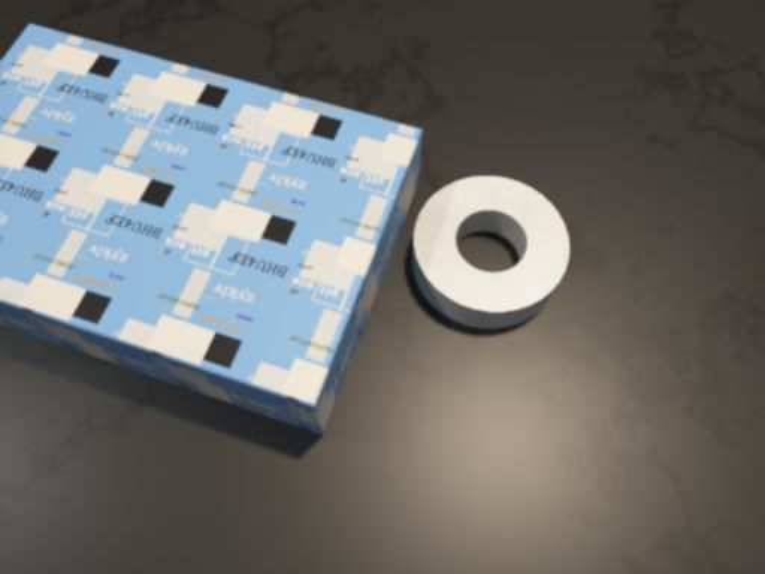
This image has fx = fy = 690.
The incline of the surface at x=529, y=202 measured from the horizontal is 0°.
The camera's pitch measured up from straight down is 26°.
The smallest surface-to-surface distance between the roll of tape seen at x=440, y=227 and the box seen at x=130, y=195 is 0.008m.
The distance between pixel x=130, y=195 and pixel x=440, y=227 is 0.133m.
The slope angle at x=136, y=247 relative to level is 0°.
